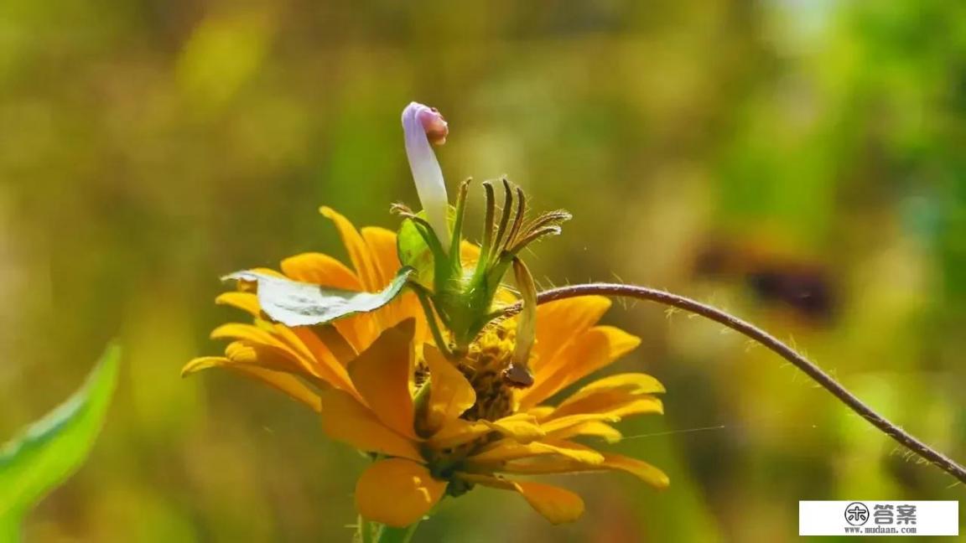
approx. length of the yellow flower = 6.1 cm
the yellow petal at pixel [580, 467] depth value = 18.4 cm
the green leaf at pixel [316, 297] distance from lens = 17.7 cm
